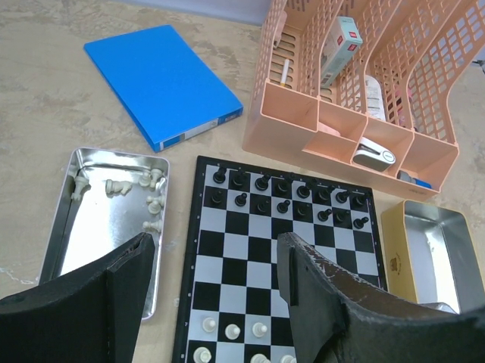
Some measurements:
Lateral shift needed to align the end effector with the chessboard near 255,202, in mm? right: 33 mm
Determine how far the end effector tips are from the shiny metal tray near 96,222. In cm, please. 29.5 cm
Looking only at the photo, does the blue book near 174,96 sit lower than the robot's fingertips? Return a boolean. false
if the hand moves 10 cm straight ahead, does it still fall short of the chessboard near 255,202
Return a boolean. true
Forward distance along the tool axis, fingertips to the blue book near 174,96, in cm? 35.3 cm
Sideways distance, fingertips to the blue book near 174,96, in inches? left: 3.4 in
